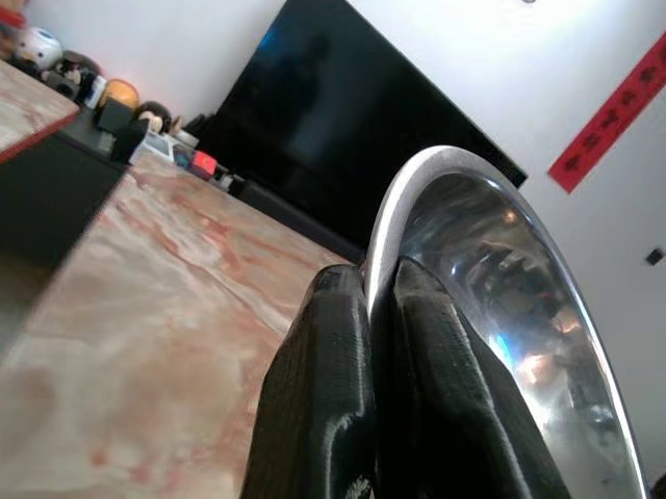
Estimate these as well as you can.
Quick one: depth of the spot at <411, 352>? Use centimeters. 6.6
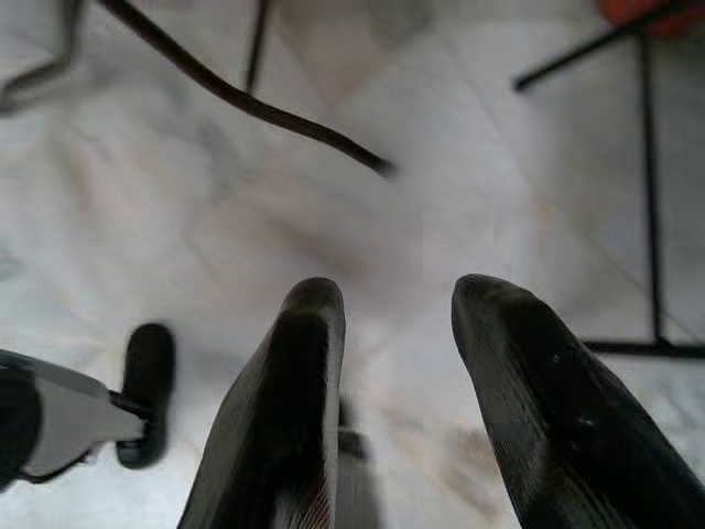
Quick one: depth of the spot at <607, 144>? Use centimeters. 79.9
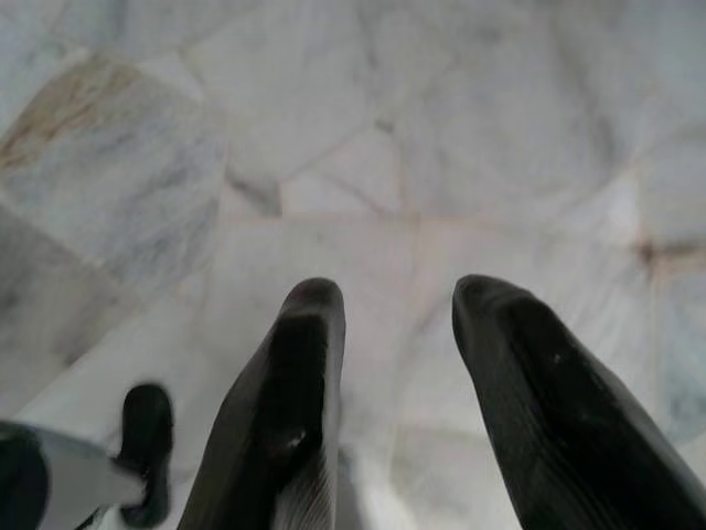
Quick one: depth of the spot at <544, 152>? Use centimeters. 79.0
